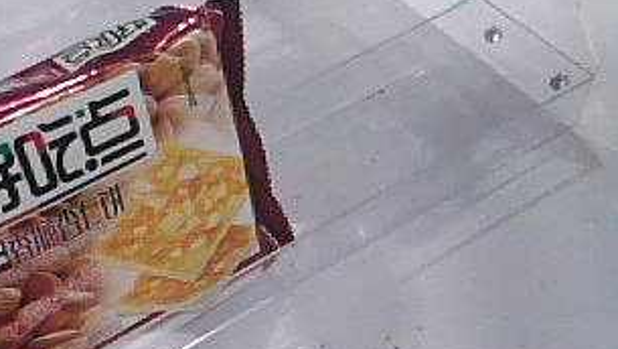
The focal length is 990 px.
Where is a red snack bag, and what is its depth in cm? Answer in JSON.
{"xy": [84, 197], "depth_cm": 35.9}
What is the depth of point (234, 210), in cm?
40.2
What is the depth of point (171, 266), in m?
0.396
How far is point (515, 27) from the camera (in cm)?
54.6
